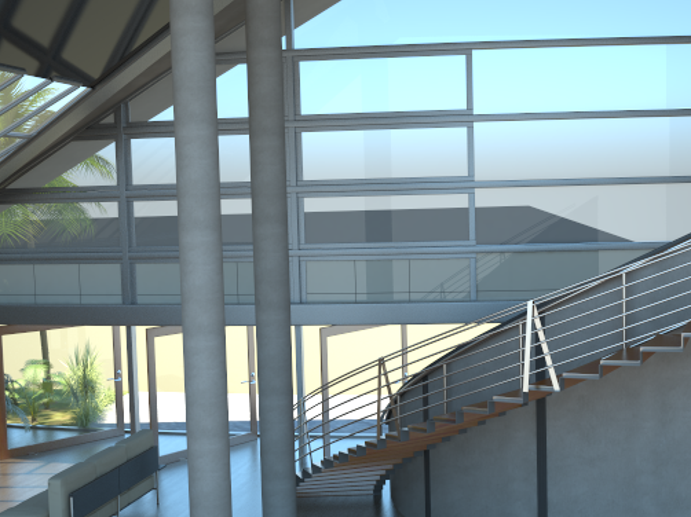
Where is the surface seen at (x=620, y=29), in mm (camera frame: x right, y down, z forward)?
(3686, -3070, 16374)

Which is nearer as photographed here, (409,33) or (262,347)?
(262,347)

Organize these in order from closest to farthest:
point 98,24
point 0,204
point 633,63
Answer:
point 98,24
point 633,63
point 0,204

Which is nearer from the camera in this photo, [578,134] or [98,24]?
[98,24]

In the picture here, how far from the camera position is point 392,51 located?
16613mm

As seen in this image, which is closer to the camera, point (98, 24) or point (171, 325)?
point (98, 24)

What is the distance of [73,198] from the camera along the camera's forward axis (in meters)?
17.9

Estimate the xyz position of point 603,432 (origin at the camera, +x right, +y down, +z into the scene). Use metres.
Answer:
(2.48, 1.68, 11.60)

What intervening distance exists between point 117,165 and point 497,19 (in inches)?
226

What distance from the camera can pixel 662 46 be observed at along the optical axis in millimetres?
16341

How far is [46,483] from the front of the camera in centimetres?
1644

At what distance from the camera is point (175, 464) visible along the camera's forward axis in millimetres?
17386

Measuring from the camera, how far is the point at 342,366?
16949mm

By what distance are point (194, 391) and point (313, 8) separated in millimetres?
7638

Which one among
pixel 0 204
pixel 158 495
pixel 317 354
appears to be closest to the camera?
pixel 158 495

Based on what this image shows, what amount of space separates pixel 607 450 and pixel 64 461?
9.16m

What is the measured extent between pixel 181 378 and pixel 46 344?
2412 mm

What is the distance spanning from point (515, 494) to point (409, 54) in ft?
22.4

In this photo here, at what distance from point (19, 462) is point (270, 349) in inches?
256

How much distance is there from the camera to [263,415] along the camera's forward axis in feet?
43.1

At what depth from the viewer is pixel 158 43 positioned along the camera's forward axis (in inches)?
613

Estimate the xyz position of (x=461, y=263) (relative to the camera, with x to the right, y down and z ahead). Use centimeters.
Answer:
(160, 7, 1669)

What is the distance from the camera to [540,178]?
16.5 meters
